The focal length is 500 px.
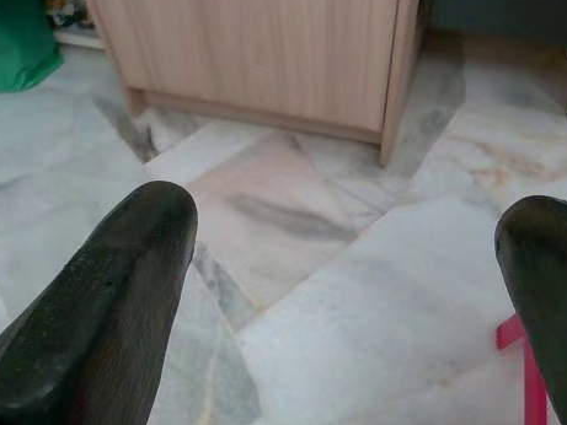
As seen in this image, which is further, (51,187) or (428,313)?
(51,187)

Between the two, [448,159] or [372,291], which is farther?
[448,159]

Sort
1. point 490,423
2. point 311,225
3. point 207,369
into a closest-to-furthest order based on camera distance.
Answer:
point 490,423
point 207,369
point 311,225

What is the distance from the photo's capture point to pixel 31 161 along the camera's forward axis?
1.052 metres

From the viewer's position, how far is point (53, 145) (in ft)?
3.533

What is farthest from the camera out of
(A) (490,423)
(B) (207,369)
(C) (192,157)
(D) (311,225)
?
(C) (192,157)

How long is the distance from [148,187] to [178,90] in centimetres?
96.1

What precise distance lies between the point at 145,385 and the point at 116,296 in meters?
0.021

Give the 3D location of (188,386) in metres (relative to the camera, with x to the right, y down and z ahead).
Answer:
(-0.137, 0.253, 0.740)

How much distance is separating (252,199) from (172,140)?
0.245 metres

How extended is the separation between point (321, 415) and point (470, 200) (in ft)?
1.578

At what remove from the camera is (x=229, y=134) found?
1068mm

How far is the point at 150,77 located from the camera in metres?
1.012

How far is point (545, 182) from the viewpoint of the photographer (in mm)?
938

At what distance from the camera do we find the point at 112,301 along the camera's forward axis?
0.219ft

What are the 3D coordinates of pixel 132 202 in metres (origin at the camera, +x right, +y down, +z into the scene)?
(-0.028, -0.002, 0.094)

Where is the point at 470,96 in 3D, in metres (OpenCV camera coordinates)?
(0.426, -0.266, 1.108)

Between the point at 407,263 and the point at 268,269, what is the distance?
0.779ft

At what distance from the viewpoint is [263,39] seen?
0.854 meters

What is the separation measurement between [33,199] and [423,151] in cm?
77.5

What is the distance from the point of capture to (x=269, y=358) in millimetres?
759

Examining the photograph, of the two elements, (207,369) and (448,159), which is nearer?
(207,369)

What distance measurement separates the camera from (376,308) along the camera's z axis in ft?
2.618
